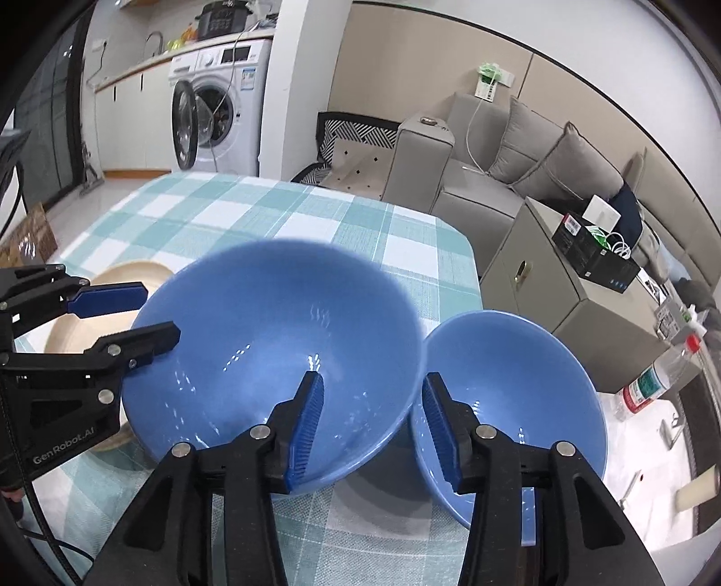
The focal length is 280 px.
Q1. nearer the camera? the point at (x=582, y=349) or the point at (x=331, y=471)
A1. Depth-wise, of the point at (x=582, y=349) and the point at (x=331, y=471), the nearer is the point at (x=331, y=471).

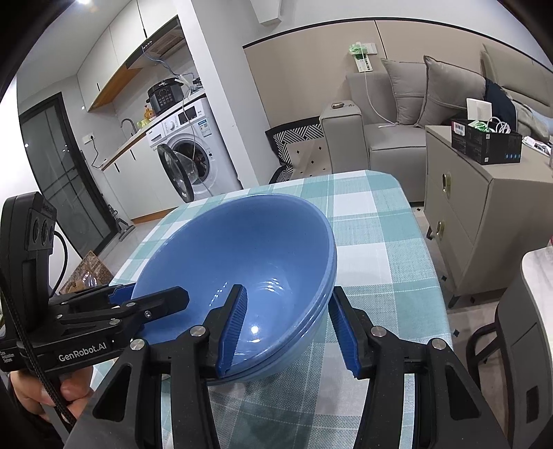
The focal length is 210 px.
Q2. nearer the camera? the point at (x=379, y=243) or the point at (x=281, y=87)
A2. Depth-wise, of the point at (x=379, y=243) and the point at (x=281, y=87), the nearer is the point at (x=379, y=243).

